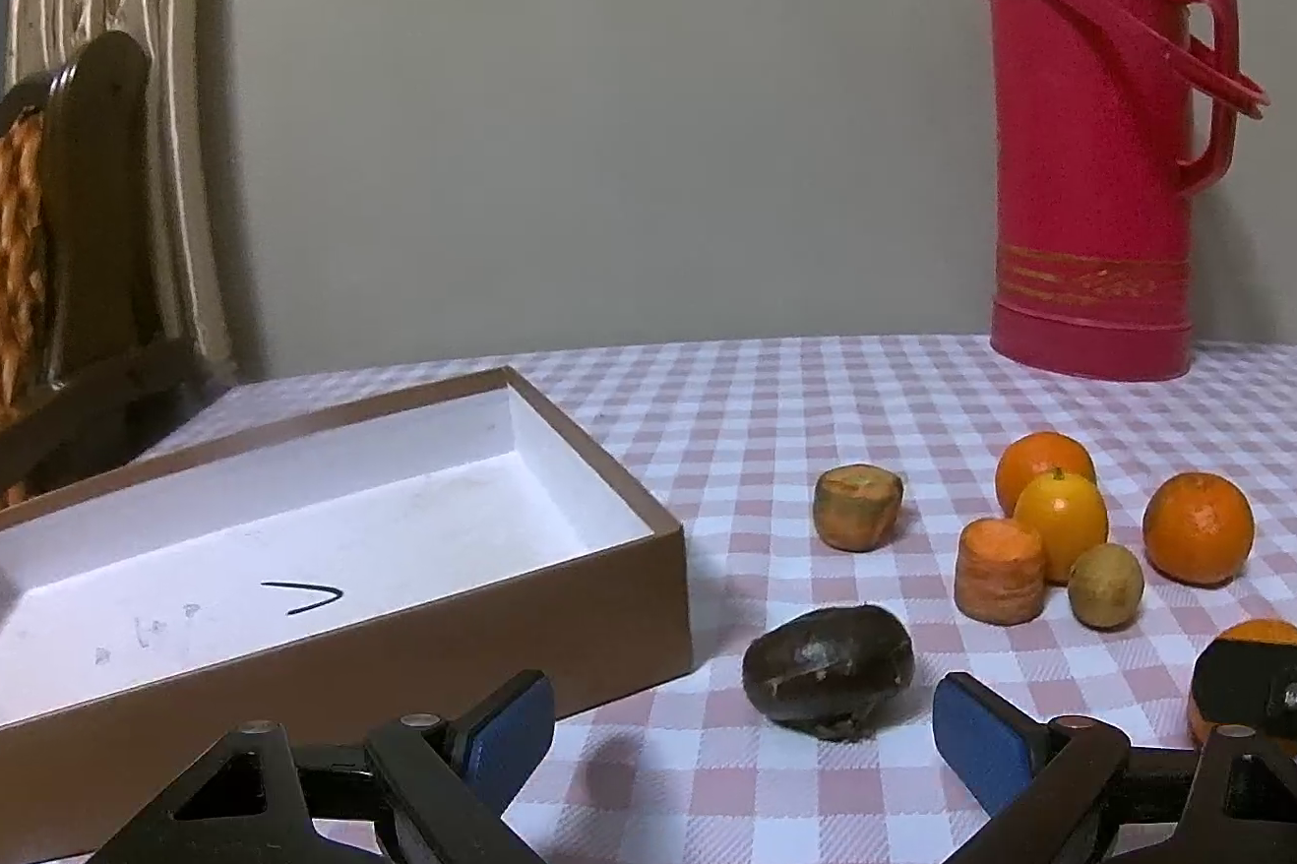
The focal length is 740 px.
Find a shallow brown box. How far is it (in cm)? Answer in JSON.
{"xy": [479, 538], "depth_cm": 28.2}
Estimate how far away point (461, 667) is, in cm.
16.7
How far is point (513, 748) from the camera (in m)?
0.116
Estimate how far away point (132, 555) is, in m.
0.270
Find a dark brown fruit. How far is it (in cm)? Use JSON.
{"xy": [830, 667], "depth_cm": 16.7}
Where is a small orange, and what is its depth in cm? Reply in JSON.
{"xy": [1053, 454], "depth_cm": 24.8}
